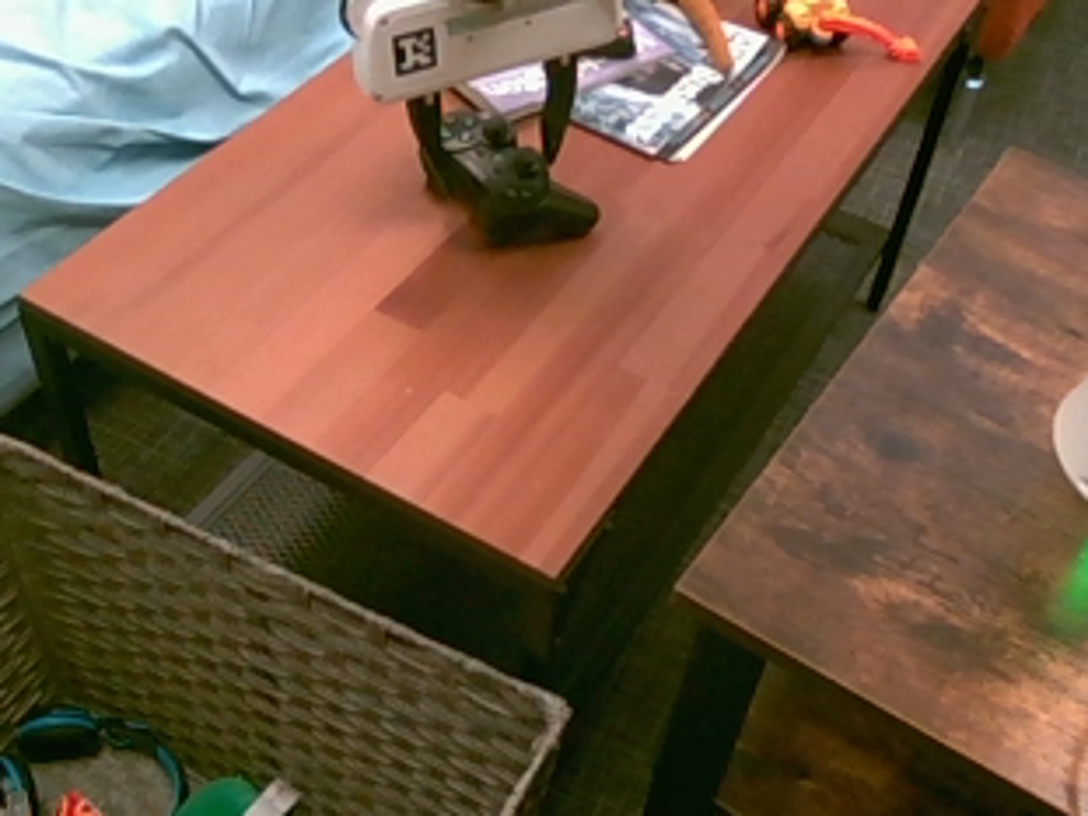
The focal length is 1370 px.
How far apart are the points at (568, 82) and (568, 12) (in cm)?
6.1
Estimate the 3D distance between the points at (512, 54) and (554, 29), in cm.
3.5
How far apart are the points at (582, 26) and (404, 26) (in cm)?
13.8
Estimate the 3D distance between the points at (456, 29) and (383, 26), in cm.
5.6
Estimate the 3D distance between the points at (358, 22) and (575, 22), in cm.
15.9
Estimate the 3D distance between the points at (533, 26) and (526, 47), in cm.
1.6
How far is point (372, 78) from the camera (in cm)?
94.2
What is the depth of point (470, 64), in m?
0.969
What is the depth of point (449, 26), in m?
0.945
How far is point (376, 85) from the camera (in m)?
0.946
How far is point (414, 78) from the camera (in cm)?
95.6
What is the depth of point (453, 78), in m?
0.970
